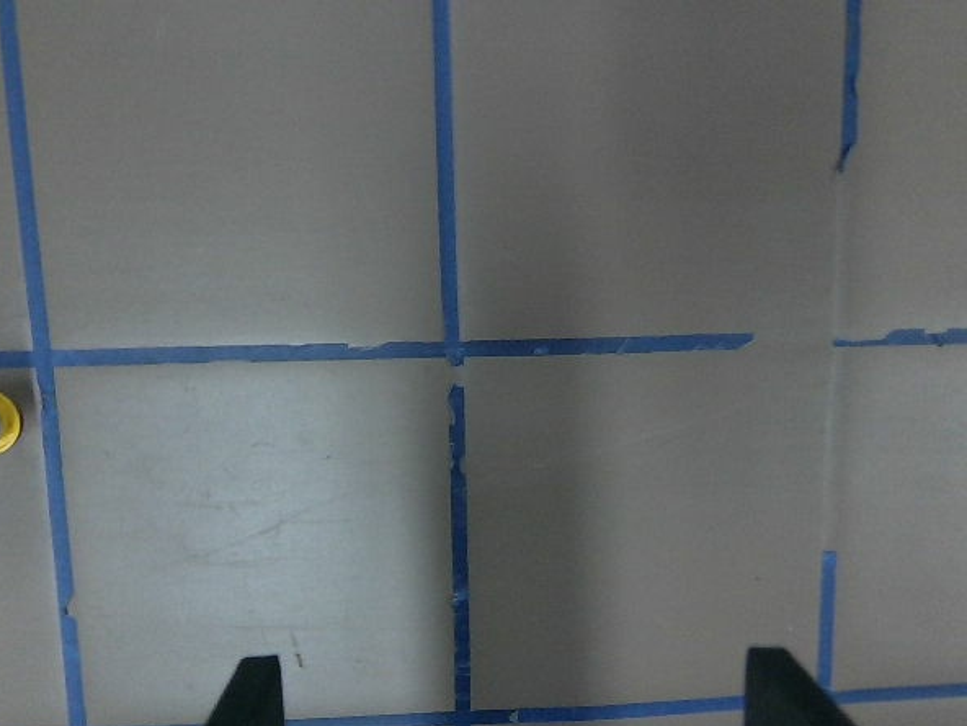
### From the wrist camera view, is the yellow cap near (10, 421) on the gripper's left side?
yes

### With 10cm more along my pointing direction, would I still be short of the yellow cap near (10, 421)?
yes

